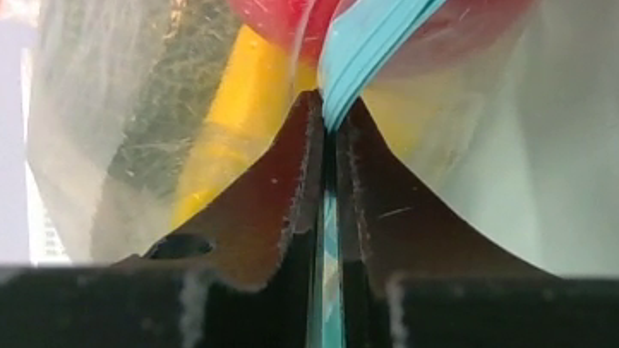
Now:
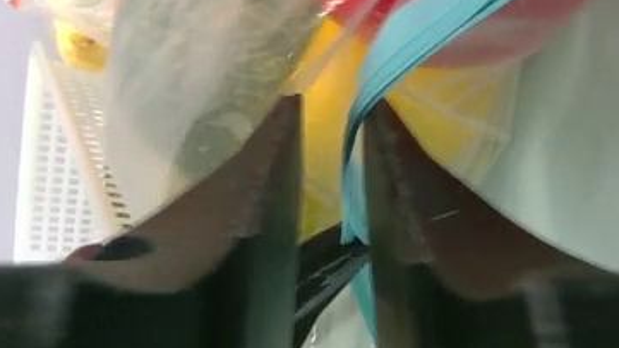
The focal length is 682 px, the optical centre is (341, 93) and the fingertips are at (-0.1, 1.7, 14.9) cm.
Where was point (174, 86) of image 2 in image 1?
[101, 97]
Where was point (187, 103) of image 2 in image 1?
[117, 116]
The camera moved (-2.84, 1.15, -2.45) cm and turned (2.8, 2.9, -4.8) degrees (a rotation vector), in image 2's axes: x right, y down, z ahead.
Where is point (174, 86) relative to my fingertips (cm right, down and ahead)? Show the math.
Match in image 1: (101, 97)
Lens distortion: small
Corrected for the turn = (101, 97) rotated by (-2.8, -2.9, 4.8) degrees = (60, 109)
Shift in x = 60 - 174 = -114 px
Pixels from centre = 60 - 341 = -281 px
Depth = (focal length * move right - pixels from centre * move ahead) / shift = (682 * (-2.84) - (-281) * (-2.45)) / (-114) = (-1936.88 - 688.45) / (-114) = -2625.33 / (-114) = 23.0 cm
Right of the camera = (x - centre x) * depth / focal length = (174 - 341) * 23.0 / 682 = -5.6 cm
Down from the camera = (y - centre y) * depth / focal length = (86 - 93) * 23.0 / 682 = -0.2 cm
Offset = (right, down, depth) - fingertips = (-5.6, -0.2, 23.0) - (-0.1, 1.7, 14.9) = (-5.5, -1.9, 8.1) cm
Between the fingers? no
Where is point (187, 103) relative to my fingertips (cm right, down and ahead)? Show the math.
Match in image 1: (117, 116)
Lens distortion: small
Corrected for the turn = (117, 116) rotated by (-2.8, -2.9, 4.8) degrees = (75, 129)
Shift in x = 75 - 187 = -112 px
Pixels from centre = 75 - 341 = -266 px
Depth = (focal length * move right - pixels from centre * move ahead) / shift = (682 * (-2.84) - (-266) * (-2.45)) / (-112) = (-1936.88 - 651.7) / (-112) = -2588.58 / (-112) = 23.1 cm
Right of the camera = (x - centre x) * depth / focal length = (187 - 341) * 23.1 / 682 = -5.2 cm
Down from the camera = (y - centre y) * depth / focal length = (103 - 93) * 23.1 / 682 = 0.3 cm
Offset = (right, down, depth) - fingertips = (-5.2, 0.3, 23.1) - (-0.1, 1.7, 14.9) = (-5.1, -1.4, 8.2) cm
Between the fingers? no
